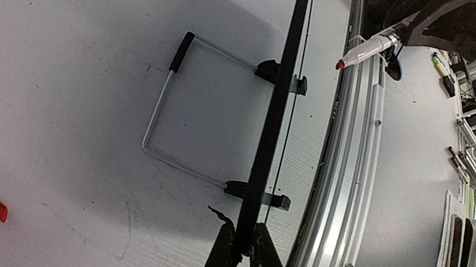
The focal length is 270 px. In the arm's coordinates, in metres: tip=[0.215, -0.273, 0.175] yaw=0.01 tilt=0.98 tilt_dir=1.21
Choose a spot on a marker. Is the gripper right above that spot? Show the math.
Marker: at (387, 38)
Going straight down, the gripper lands at: (162, 218)
Offset right in the image ~ 0.070 m
Offset up in the image ~ 0.092 m
Image right, in the arm's axes = (cos(yaw), sin(yaw)) = (cos(0.01), sin(0.01)) = (1.000, 0.010)
Image up, in the arm's axes = (-sin(yaw), cos(yaw)) = (-0.010, 1.000)
Move = offset right * image right + offset up * image up = 0.070 * (1.000, 0.010) + 0.092 * (-0.010, 1.000) = (0.069, 0.093) m
New position = tip + move = (0.215, -0.273) + (0.069, 0.093) = (0.284, -0.180) m
Length of the move = sqrt(0.069**2 + 0.093**2) = 0.116 m
Lined up (within 0.02 m)? 0.116 >= 0.02, so no
